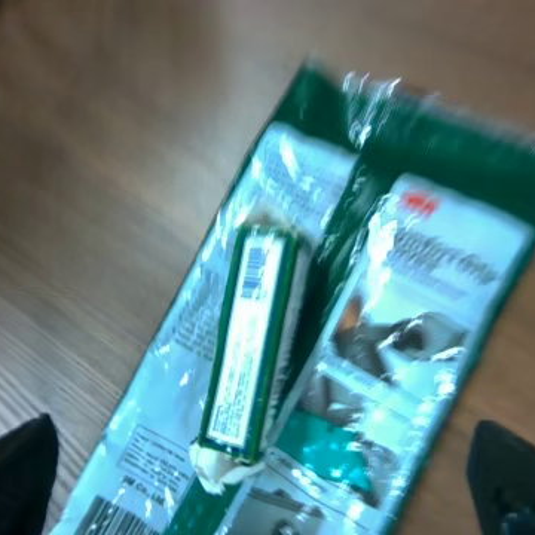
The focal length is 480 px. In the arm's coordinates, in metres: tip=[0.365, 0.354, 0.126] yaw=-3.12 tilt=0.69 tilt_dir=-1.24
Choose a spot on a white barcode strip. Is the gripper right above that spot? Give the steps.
White barcode strip: pixel (110, 513)
Going straight down, the gripper lands at: (330, 406)
Error right in the picture ≈ -0.103 m
Error up in the picture ≈ -0.052 m
Picture right, in the arm's axes = (cos(yaw), sin(yaw)) = (cos(-3.12), sin(-3.12)) = (-1.000, -0.022)
Picture up, in the arm's axes = (-sin(yaw), cos(yaw)) = (0.022, -1.000)
Move = error right × picture right + error up × picture up = -0.103 × (-1.000, -0.022) + (-0.052) × (0.022, -1.000) = (0.102, 0.054) m
Goal = tip + move = (0.365, 0.354) + (0.102, 0.054) = (0.467, 0.408) m
Distance to move = √(0.102² + 0.054²) = 0.115 m
Lined up (within 0.02 m)? 0.115 ≥ 0.02, so no
